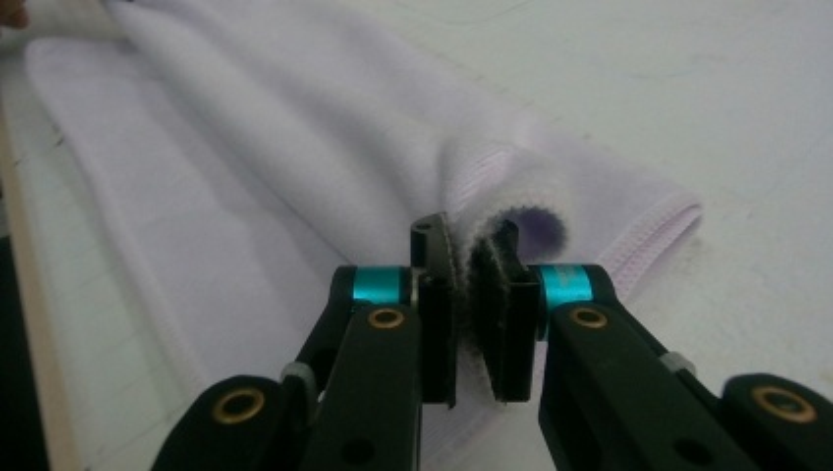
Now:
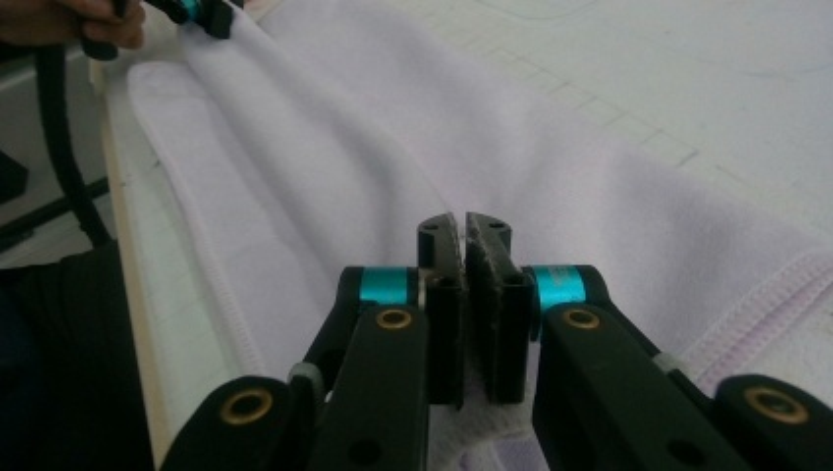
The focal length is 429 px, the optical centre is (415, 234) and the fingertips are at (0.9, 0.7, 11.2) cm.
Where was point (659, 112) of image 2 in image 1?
[558, 103]
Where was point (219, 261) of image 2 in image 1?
[131, 231]
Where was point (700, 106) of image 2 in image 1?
[592, 99]
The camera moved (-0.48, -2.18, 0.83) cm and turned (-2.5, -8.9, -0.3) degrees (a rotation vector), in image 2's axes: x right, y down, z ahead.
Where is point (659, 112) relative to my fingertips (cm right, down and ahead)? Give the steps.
Same point in image 1: (558, 103)
Lens distortion: small
With the camera's turn undone = (558, 103) rotated by (2.5, 8.9, 0.3) degrees = (640, 73)
Disparity in y = 73 - 112 = -39 px
Pixels from centre = 73 - 234 = -161 px
Depth = (focal length × move down - pixels from centre × move ahead) / disparity = (429 × (-2.18) - (-161) × 0.83) / (-39) = (-935.22 - (-133.63)) / (-39) = -801.59 / (-39) = 20.6 cm
Right of the camera = (x - centre x) × depth / focal length = (659 - 415) × 20.6 / 429 = 11.7 cm
Down from the camera = (y - centre y) × depth / focal length = (112 - 234) × 20.6 / 429 = -5.9 cm
Offset = (right, down, depth) - fingertips = (11.7, -5.9, 20.6) - (0.9, 0.7, 11.2) = (10.8, -6.6, 9.4) cm
Would the fingertips close on that exact spot? no
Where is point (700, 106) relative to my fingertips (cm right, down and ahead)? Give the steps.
Same point in image 1: (592, 99)
Lens distortion: small
With the camera's turn undone = (592, 99) rotated by (2.5, 8.9, 0.3) degrees = (681, 67)
Disparity in y = 67 - 106 = -39 px
Pixels from centre = 67 - 234 = -167 px
Depth = (focal length × move down - pixels from centre × move ahead) / disparity = (429 × (-2.18) - (-167) × 0.83) / (-39) = (-935.22 - (-138.61)) / (-39) = -796.61 / (-39) = 20.4 cm
Right of the camera ≈ 13.7 cm
Down from the camera ≈ -6.2 cm
Offset = (right, down, depth) - fingertips = (13.7, -6.2, 20.4) - (0.9, 0.7, 11.2) = (12.8, -6.9, 9.2) cm
Would the fingertips close on that exact spot? no
